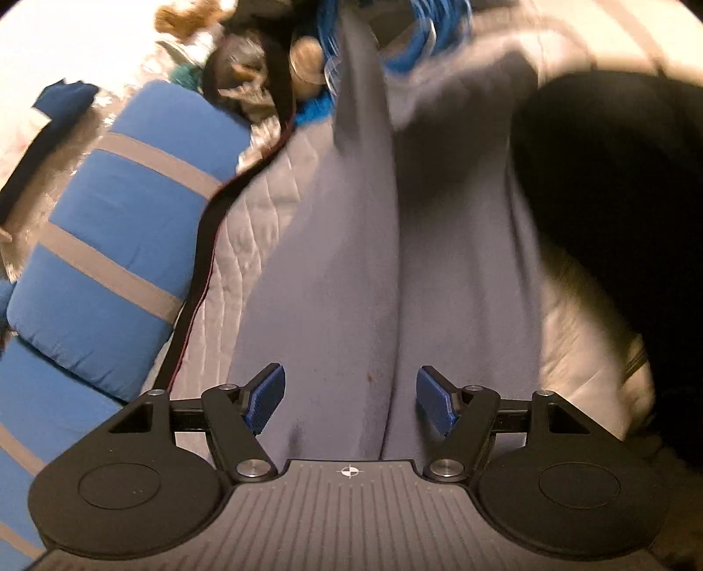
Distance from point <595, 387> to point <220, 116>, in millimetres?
693 millimetres
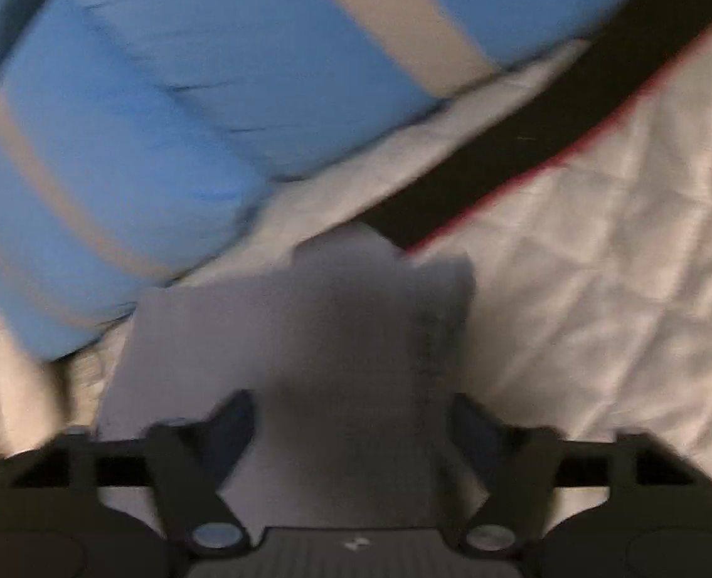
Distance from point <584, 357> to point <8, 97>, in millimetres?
543 millimetres
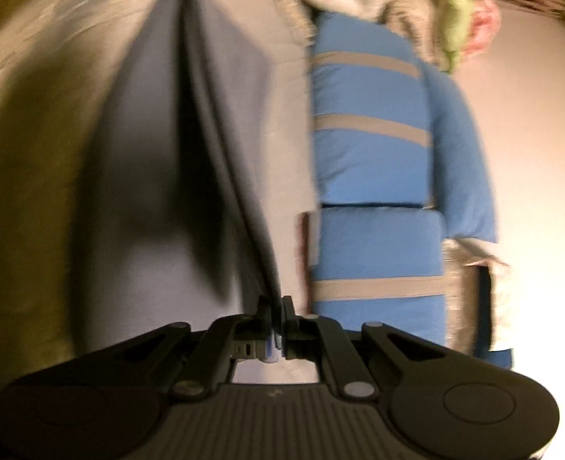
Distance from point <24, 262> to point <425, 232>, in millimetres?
697 millimetres
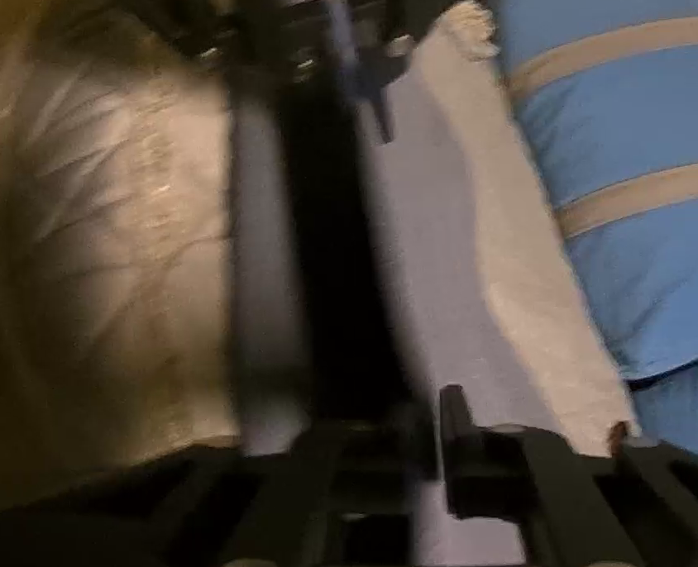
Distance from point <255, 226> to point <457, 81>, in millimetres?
451 millimetres
